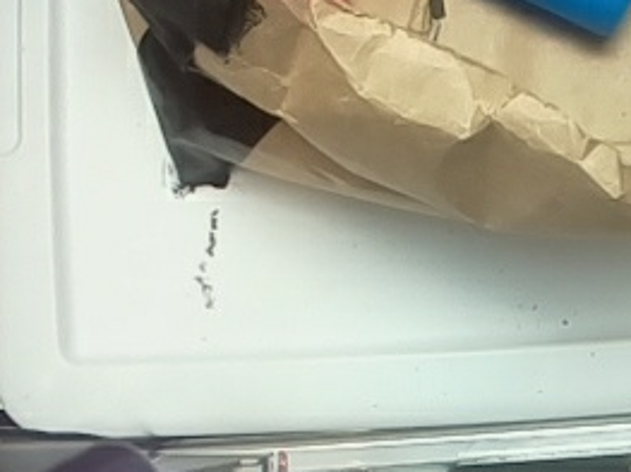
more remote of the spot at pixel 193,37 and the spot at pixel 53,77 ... the spot at pixel 53,77
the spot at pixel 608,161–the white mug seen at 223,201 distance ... white mug not visible
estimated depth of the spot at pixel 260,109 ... 8 in
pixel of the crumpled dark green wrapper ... not in this picture
